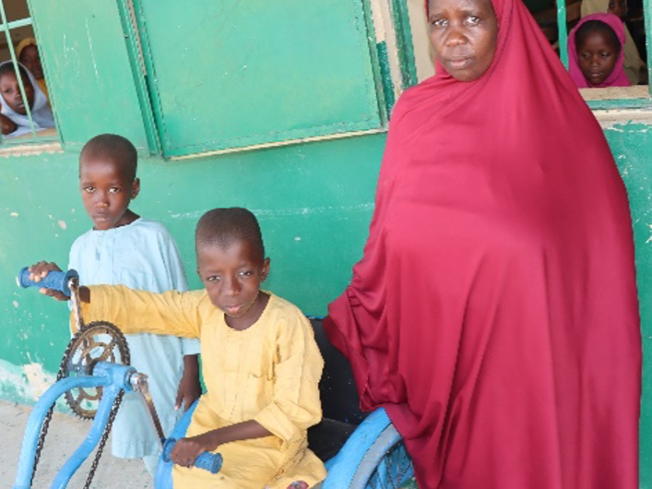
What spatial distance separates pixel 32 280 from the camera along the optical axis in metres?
2.13

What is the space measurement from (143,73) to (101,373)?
4.37 ft

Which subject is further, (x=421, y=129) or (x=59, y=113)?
(x=59, y=113)

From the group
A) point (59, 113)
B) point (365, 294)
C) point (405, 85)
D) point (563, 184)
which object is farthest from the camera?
point (59, 113)

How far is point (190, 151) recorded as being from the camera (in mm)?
3000

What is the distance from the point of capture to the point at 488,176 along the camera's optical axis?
1.92m

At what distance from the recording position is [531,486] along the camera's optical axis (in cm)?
202

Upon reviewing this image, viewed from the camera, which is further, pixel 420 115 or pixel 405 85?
pixel 405 85

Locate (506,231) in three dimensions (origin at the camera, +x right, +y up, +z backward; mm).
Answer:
(416, 31, -1872)

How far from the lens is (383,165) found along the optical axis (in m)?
2.22

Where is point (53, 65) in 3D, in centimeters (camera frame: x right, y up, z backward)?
(-111, 73, -333)

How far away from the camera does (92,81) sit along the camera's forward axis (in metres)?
3.20

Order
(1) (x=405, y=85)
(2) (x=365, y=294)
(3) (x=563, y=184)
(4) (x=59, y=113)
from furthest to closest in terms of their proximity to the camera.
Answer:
(4) (x=59, y=113) > (1) (x=405, y=85) > (2) (x=365, y=294) > (3) (x=563, y=184)

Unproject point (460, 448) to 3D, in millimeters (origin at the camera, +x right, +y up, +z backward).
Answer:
(347, -526, -2102)

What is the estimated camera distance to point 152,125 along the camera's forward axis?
3045 mm

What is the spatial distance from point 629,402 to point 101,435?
4.36 ft

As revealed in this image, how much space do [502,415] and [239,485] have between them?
67cm

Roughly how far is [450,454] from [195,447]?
0.67 m

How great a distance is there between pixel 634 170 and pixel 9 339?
325cm

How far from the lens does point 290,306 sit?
2208mm

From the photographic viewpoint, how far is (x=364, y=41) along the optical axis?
2524 mm

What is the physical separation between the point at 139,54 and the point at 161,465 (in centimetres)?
151
